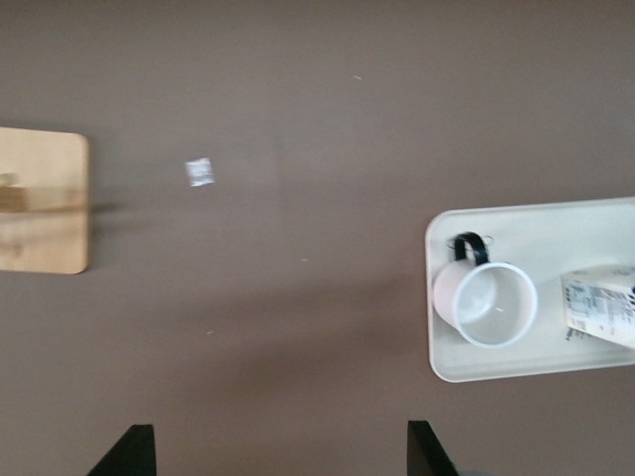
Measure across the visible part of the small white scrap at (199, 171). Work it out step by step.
Real size ≈ 3.1 cm
Edge pixels: (196, 160), (203, 185)
Size in the image = √((203 − 196)² + (185 − 160)²) = 26 px
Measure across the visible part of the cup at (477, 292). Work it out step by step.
Real size ≈ 11.6 cm
Edge pixels: (446, 267), (526, 331)
Size in the image = √((526 − 446)² + (331 − 267)²) = 102 px
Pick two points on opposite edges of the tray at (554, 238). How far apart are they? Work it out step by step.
Real size ≈ 22.3 cm
Edge pixels: (538, 205), (550, 372)
Size in the image = √((550 − 538)² + (372 − 205)²) = 167 px
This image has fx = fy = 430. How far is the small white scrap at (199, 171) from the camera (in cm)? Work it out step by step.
Distance from the camera = focal length × real size ÷ size in the image = 430 × 3.1 ÷ 26 = 51.3 cm
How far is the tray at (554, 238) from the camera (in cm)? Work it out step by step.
Distance from the camera = focal length × real size ÷ size in the image = 430 × 22.3 ÷ 167 = 57.4 cm
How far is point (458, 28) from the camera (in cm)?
50.7
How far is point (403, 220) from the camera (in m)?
0.53
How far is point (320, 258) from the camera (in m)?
0.53
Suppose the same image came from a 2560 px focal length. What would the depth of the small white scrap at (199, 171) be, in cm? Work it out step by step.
Distance from the camera = focal length × real size ÷ size in the image = 2560 × 3.1 ÷ 26 = 305.2 cm
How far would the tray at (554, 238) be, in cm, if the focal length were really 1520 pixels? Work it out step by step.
Distance from the camera = focal length × real size ÷ size in the image = 1520 × 22.3 ÷ 167 = 203.0 cm
